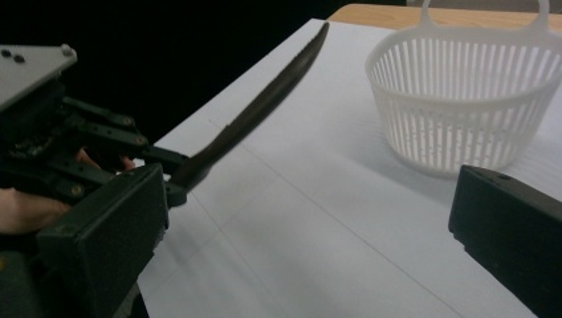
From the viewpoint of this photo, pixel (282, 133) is 15 inches away.
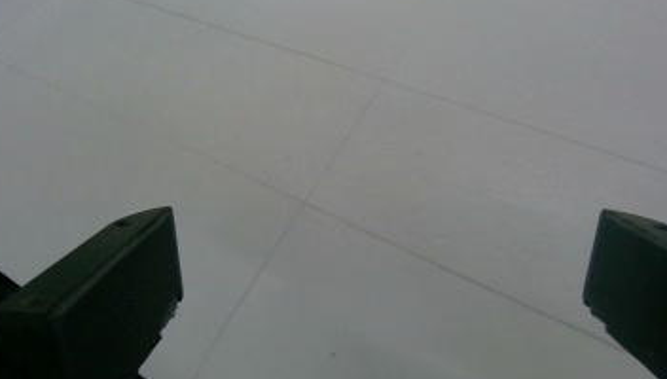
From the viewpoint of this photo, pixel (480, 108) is 9 inches away.
